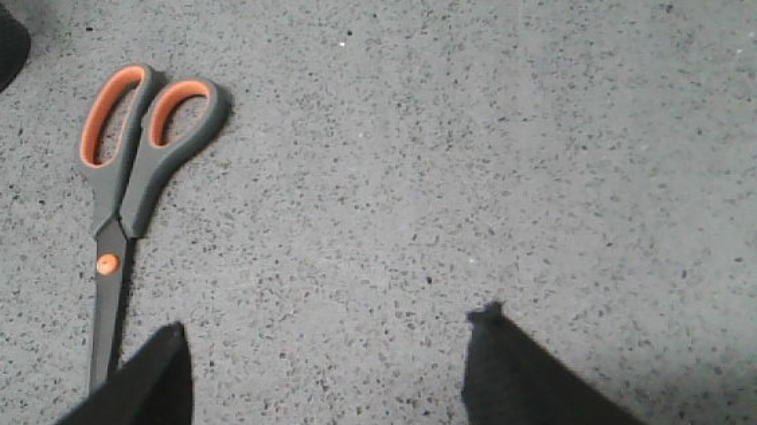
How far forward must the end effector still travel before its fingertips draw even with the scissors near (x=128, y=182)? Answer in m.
Approx. 0.211m.

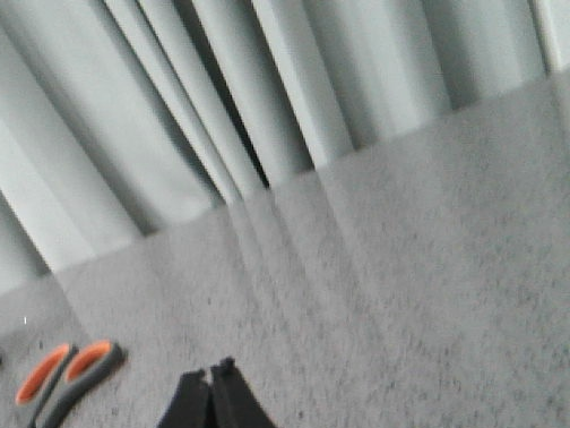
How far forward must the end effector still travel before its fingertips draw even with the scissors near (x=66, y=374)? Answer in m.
Approx. 0.244m.

